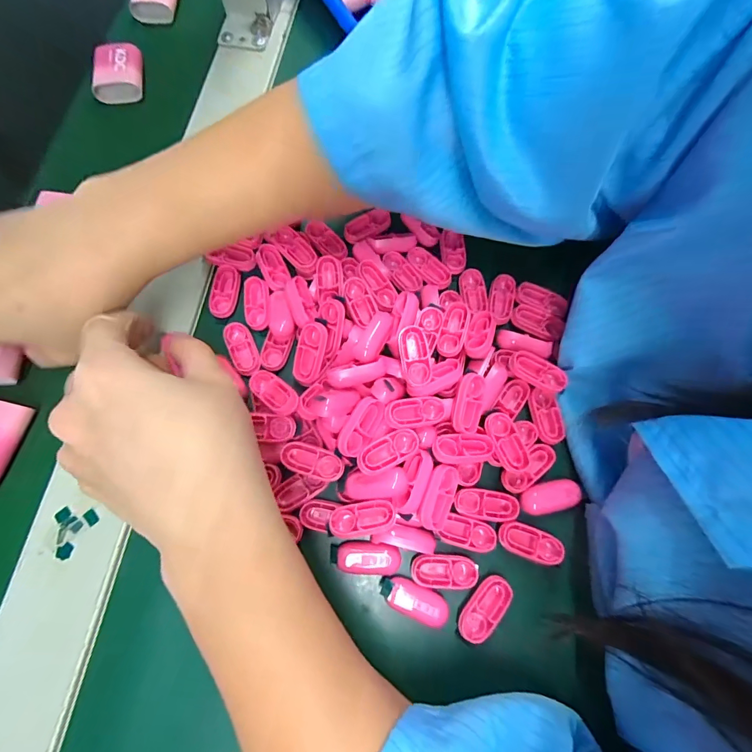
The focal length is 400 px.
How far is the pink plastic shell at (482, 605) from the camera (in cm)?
20.3
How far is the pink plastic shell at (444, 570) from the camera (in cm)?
21.1
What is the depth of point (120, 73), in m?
0.304
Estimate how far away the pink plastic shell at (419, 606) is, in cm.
20.2
